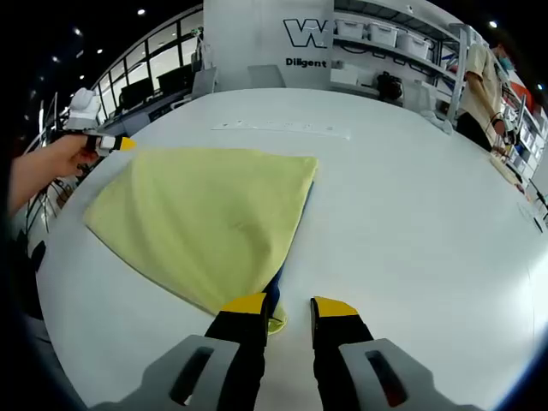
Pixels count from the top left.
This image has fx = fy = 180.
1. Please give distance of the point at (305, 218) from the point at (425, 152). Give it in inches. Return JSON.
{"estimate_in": 13.7}
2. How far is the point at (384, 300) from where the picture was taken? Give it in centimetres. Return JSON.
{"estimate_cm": 11.4}
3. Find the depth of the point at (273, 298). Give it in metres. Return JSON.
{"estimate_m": 0.115}
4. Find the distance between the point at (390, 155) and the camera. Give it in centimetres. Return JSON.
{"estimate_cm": 26.6}
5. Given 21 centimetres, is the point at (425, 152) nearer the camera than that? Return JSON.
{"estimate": false}
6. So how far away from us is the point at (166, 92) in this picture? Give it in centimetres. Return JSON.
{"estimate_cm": 181.6}
